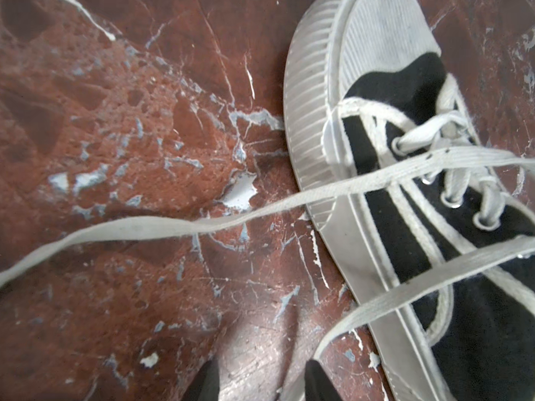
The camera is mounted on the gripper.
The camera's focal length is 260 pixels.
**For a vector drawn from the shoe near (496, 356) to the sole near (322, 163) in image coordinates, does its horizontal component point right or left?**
left

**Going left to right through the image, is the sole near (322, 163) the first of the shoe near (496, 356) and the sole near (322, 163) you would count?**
yes

